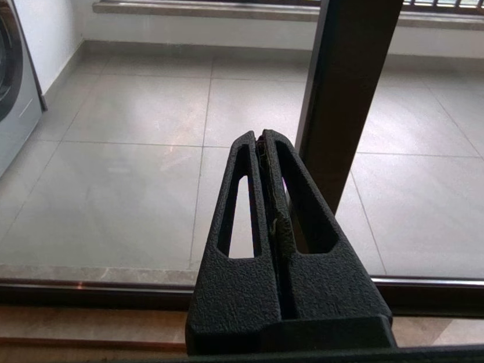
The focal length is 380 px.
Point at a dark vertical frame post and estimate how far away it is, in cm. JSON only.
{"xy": [361, 7], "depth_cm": 49.6}
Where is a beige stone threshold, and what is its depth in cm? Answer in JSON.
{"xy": [126, 6], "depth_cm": 207.0}
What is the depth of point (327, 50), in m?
0.547
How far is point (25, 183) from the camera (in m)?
1.391
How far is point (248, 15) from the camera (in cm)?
211.2
